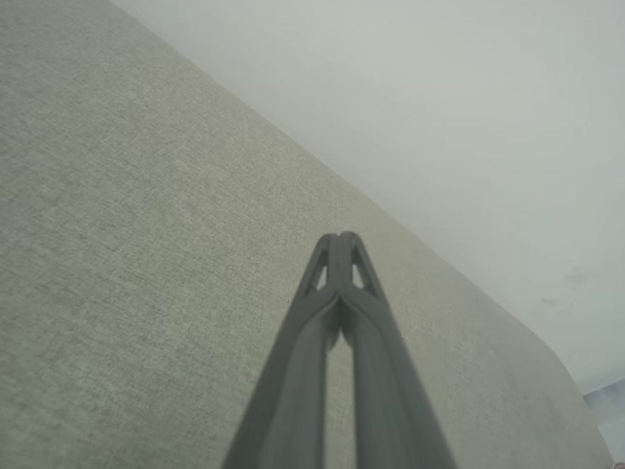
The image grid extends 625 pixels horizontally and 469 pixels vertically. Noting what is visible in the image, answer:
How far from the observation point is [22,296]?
0.16m

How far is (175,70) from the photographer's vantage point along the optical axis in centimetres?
35.0

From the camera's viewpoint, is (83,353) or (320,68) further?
(320,68)

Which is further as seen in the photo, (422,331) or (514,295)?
(514,295)

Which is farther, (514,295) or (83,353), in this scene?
(514,295)

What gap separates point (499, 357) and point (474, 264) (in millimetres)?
388

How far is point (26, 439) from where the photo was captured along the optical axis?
0.14m

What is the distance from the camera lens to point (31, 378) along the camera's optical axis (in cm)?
14.8

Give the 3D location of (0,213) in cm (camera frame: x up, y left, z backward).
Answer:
(1.0, 14.6, -17.5)

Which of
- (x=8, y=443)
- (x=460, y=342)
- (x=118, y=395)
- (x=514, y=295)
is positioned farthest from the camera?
(x=514, y=295)

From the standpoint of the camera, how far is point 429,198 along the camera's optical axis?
654mm

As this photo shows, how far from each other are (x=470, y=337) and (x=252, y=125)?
0.33m

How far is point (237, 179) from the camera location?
293 mm

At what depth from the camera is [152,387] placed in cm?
17.1

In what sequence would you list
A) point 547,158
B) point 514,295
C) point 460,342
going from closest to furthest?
1. point 460,342
2. point 547,158
3. point 514,295

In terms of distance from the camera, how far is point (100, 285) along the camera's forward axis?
0.597 ft

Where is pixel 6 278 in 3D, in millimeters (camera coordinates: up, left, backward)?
(-19, 131, -162)

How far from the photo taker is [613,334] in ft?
2.71

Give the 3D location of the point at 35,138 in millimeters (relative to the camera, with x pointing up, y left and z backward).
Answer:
(55, 156, -209)

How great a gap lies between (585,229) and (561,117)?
0.886 feet

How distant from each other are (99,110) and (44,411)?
0.19 meters

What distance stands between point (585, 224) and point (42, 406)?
84.1 centimetres

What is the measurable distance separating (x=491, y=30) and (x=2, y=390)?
62.7 cm
